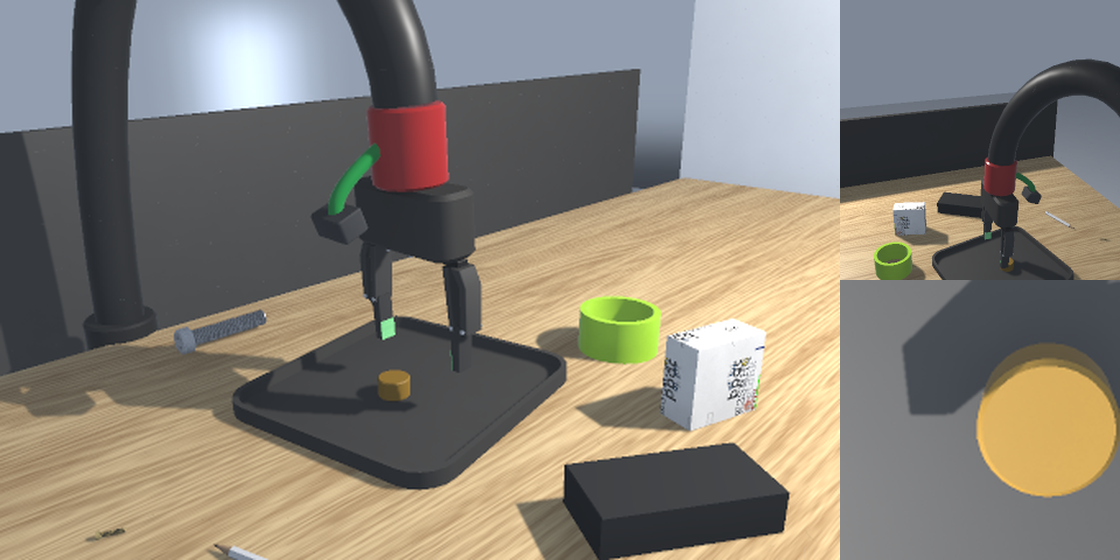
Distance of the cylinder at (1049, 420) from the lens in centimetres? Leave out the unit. 16.9
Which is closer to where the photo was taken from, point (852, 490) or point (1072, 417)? point (1072, 417)
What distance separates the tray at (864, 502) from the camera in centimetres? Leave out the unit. 20.1
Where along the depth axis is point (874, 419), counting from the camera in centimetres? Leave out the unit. 19.4
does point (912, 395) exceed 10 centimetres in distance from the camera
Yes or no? yes
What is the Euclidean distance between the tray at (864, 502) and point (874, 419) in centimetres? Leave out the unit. 2.4
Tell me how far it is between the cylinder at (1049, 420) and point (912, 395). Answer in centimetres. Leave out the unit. 4.0
